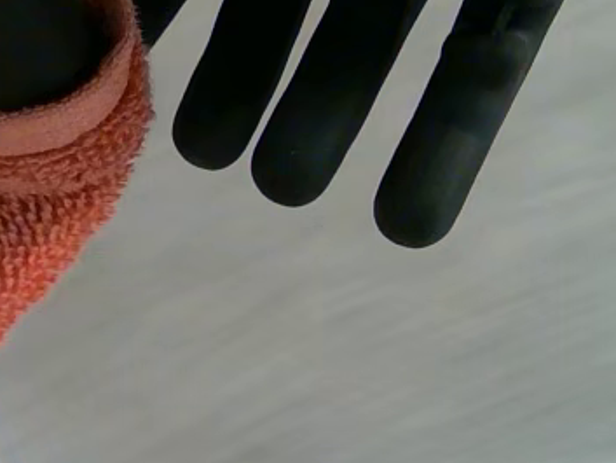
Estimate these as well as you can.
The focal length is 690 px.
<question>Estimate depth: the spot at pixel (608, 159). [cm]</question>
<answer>58.3 centimeters</answer>
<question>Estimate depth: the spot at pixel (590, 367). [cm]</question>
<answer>60.5 centimeters</answer>
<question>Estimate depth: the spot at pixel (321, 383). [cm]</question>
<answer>57.4 centimeters</answer>
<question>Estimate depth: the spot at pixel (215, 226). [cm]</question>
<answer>54.4 centimeters</answer>
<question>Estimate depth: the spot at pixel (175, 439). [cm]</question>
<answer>56.3 centimeters</answer>
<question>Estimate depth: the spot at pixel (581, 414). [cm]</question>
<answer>61.0 centimeters</answer>
